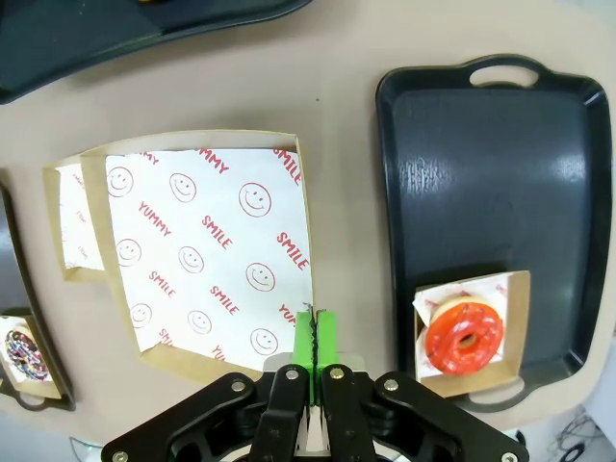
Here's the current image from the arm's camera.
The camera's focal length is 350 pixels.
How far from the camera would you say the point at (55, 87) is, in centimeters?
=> Approx. 32.3 centimeters.
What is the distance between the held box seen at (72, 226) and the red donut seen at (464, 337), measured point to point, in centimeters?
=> Approx. 47.2 centimeters.
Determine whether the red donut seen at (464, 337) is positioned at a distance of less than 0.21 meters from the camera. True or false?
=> False.
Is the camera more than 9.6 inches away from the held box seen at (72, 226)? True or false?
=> True.
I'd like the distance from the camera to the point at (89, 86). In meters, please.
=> Approx. 0.322 meters.
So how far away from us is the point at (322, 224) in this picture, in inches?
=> Approx. 13.9 inches.
